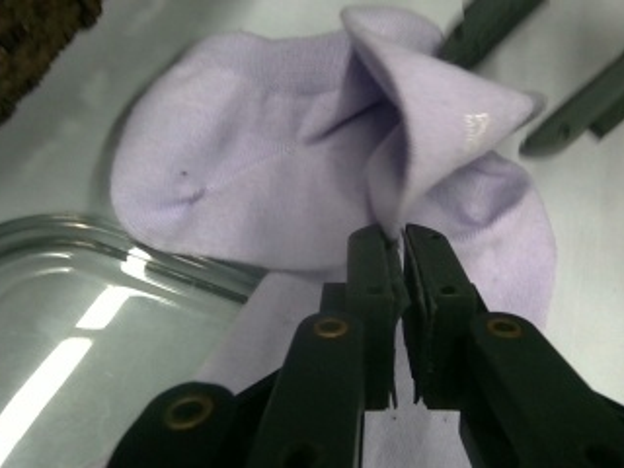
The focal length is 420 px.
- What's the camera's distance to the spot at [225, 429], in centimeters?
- Estimated at 5.2 cm.
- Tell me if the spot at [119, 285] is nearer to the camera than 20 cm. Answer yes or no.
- yes
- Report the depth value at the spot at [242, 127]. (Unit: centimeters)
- It's about 11.7 cm away.
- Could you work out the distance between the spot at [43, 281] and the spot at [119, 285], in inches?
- I get 0.6 in.
